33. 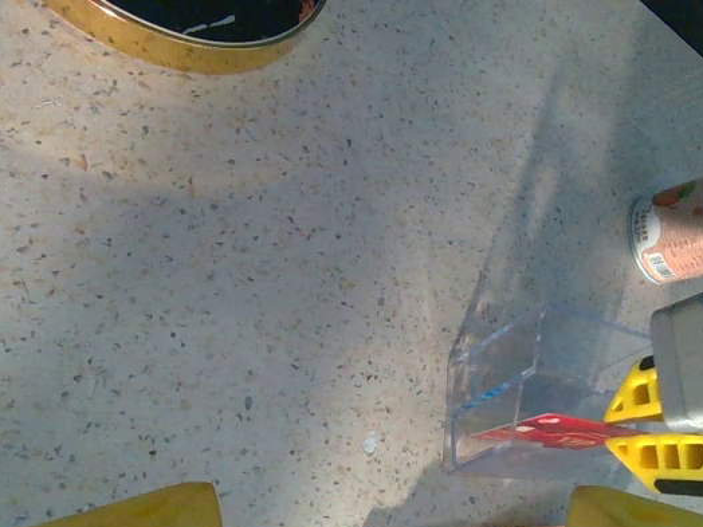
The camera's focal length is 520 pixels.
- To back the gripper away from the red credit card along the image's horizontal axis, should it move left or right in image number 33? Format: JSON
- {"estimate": "left"}
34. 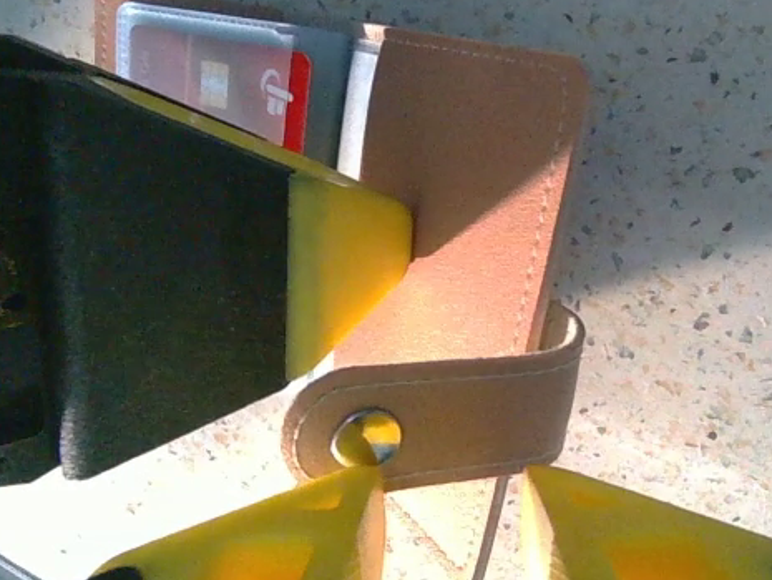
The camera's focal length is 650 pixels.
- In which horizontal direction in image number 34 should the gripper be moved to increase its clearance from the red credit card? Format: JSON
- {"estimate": "right"}
